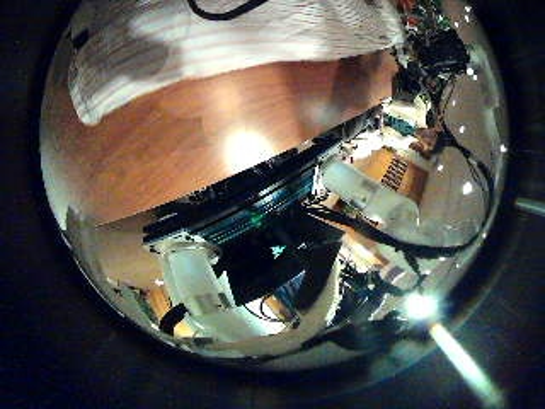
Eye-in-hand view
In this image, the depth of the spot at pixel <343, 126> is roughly 72.8 centimeters.
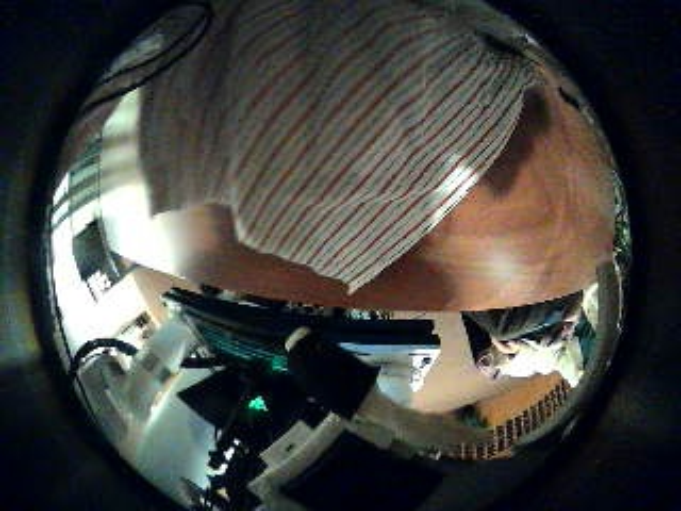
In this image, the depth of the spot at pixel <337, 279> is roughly 7.7 centimeters.
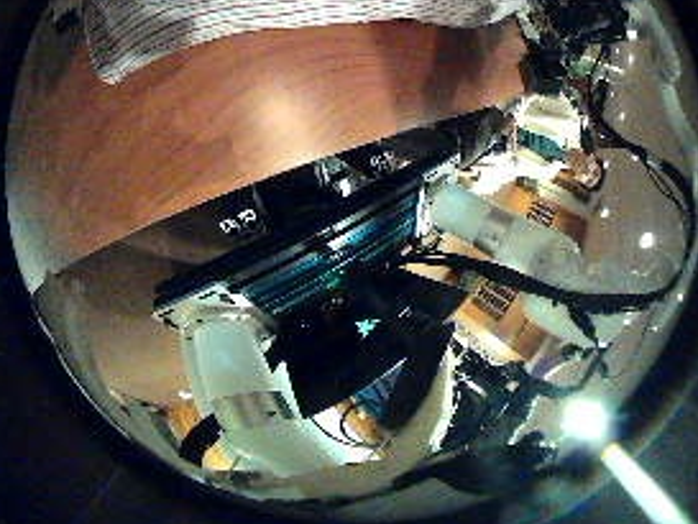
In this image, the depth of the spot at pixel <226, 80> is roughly 6.1 centimeters.
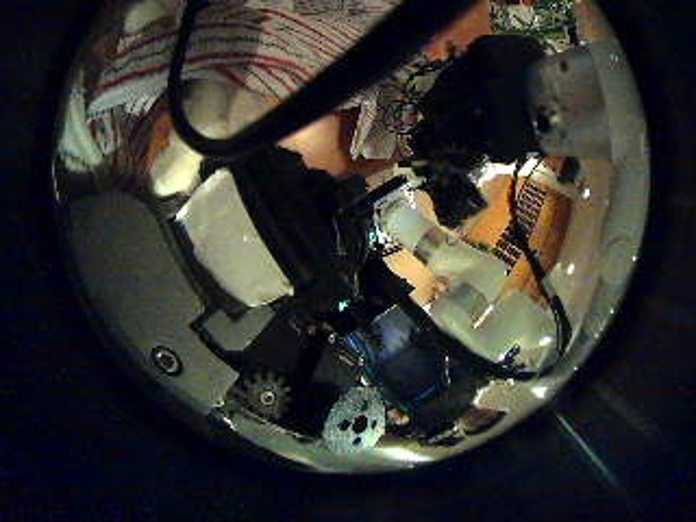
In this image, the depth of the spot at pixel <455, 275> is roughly 25.9 centimeters.
